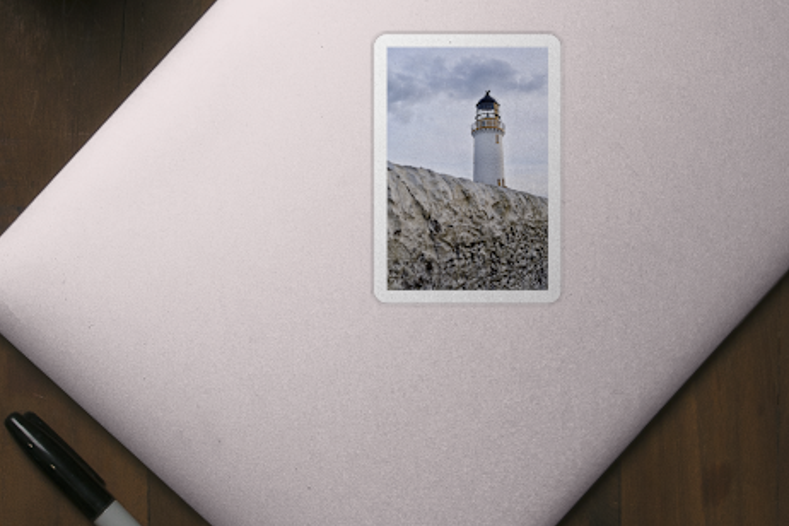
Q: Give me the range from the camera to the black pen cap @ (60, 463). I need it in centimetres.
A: The camera is 43.9cm from the black pen cap @ (60, 463).
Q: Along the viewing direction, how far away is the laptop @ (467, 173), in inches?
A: That's 16.5in.
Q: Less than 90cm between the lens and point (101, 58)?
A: Yes.
